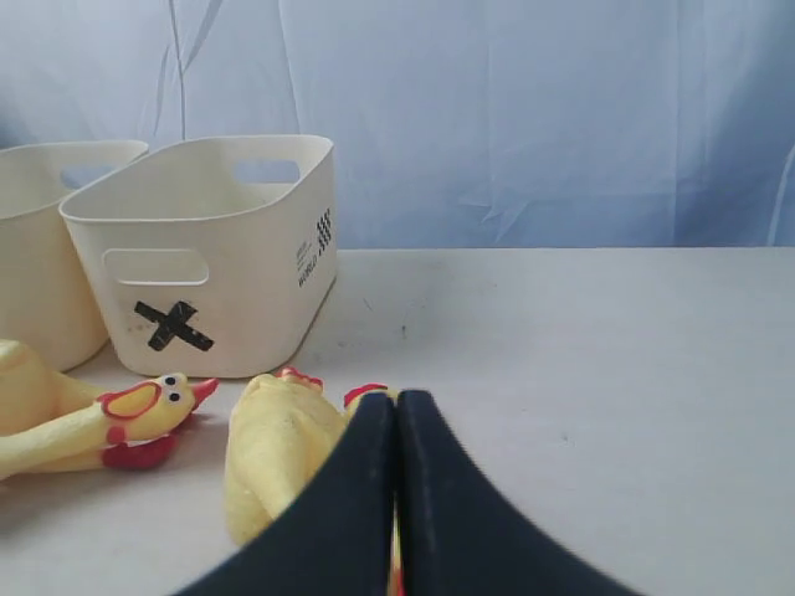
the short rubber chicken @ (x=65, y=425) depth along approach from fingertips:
23.2 cm
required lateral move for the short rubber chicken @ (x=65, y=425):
left
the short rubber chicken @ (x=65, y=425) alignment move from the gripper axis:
left: 20.5 cm, down: 15.4 cm
